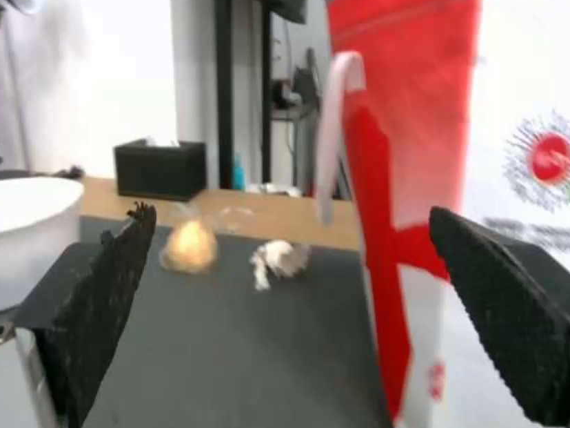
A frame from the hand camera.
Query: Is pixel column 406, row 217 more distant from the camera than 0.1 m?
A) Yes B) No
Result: A
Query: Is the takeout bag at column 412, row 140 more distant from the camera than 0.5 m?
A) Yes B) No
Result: B
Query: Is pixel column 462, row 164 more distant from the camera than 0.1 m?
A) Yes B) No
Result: A
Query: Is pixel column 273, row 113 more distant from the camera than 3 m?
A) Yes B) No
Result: B
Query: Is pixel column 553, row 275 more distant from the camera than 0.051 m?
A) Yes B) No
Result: A
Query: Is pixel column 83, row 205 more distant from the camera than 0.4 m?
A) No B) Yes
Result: B
